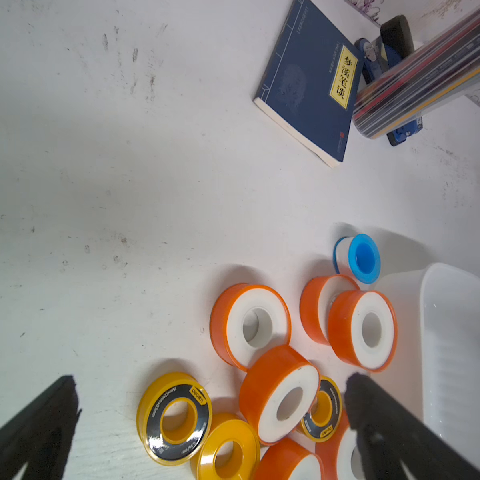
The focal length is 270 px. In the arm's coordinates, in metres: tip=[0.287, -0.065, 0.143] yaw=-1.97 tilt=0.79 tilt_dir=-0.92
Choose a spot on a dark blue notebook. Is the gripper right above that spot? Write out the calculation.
Dark blue notebook: at (308, 89)
Where the gripper would land: (145, 336)
Offset right in the image ~ 0.181 m
Offset up in the image ~ 0.259 m
Image right, in the arm's axes = (cos(yaw), sin(yaw)) = (cos(-1.97), sin(-1.97)) = (-0.389, -0.921)
Image up, in the arm's axes = (-sin(yaw), cos(yaw)) = (0.921, -0.389)
Move = offset right * image right + offset up * image up = 0.181 * (-0.389, -0.921) + 0.259 * (0.921, -0.389) = (0.168, -0.267) m
Goal = tip + move = (0.287, -0.065) + (0.168, -0.267) = (0.455, -0.332) m
Length of the move = sqrt(0.168**2 + (-0.267)**2) = 0.315 m
Lined up (within 0.02 m)? 0.315 >= 0.02, so no
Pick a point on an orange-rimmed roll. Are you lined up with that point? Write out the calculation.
Orange-rimmed roll: at (239, 305)
Where the gripper would land: (145, 336)
Offset right in the image ~ 0.073 m
Offset up in the image ~ 0.021 m
Image right, in the arm's axes = (cos(yaw), sin(yaw)) = (cos(-1.97), sin(-1.97)) = (-0.389, -0.921)
Image up, in the arm's axes = (-sin(yaw), cos(yaw)) = (0.921, -0.389)
Move = offset right * image right + offset up * image up = 0.073 * (-0.389, -0.921) + 0.021 * (0.921, -0.389) = (-0.009, -0.075) m
Goal = tip + move = (0.287, -0.065) + (-0.009, -0.075) = (0.278, -0.140) m
Length of the move = sqrt((-0.009)**2 + (-0.075)**2) = 0.076 m
Lined up (within 0.02 m)? 0.076 >= 0.02, so no
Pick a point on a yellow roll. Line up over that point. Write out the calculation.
Yellow roll: at (169, 445)
Where the gripper would land: (145, 336)
Offset right in the image ~ 0.017 m
Offset up in the image ~ -0.070 m
Image right, in the arm's axes = (cos(yaw), sin(yaw)) = (cos(-1.97), sin(-1.97)) = (-0.389, -0.921)
Image up, in the arm's axes = (-sin(yaw), cos(yaw)) = (0.921, -0.389)
Move = offset right * image right + offset up * image up = 0.017 * (-0.389, -0.921) + (-0.070) * (0.921, -0.389) = (-0.071, 0.012) m
Goal = tip + move = (0.287, -0.065) + (-0.071, 0.012) = (0.216, -0.053) m
Length of the move = sqrt((-0.071)**2 + 0.012**2) = 0.072 m
Lined up before the move (within 0.02 m)? 0.072 >= 0.02, so no
